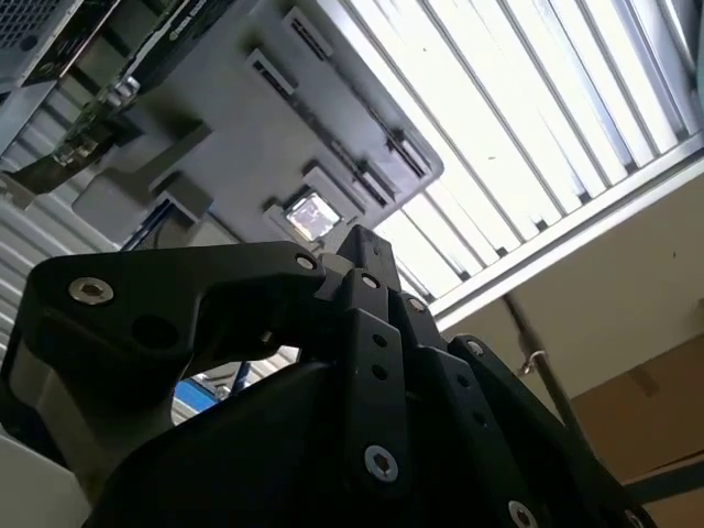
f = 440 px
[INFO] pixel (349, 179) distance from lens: 344 mm.
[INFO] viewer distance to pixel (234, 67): 305 mm.
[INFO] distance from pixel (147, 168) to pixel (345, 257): 151 mm.
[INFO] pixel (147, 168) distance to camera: 239 mm.
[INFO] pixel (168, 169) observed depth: 259 mm.
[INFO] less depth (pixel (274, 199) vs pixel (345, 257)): Pixel (345, 257).
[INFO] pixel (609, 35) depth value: 298 mm.
